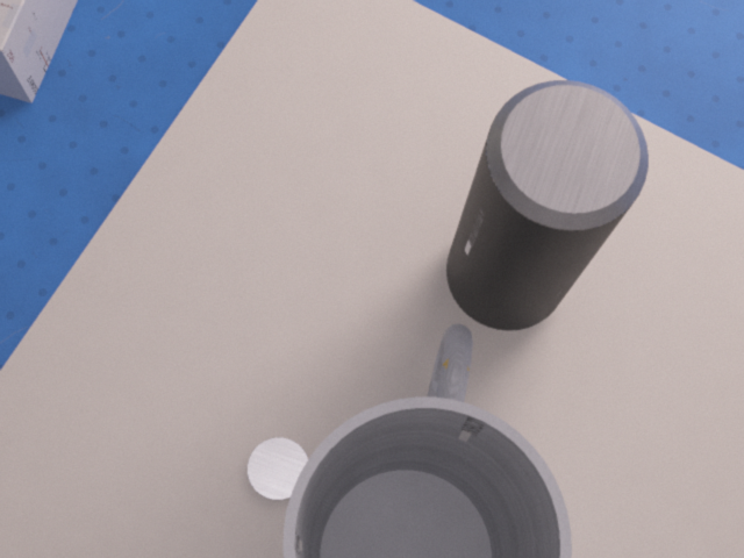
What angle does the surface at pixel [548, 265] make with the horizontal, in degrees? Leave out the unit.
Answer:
90
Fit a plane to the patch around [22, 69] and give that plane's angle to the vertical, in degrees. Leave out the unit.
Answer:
0
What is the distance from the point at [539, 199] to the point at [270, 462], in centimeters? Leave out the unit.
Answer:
17.2
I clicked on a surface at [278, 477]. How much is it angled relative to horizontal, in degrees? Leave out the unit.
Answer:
0
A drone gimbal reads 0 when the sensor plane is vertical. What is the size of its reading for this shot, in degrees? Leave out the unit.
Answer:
72
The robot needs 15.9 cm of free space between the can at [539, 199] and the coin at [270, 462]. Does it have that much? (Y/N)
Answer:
N
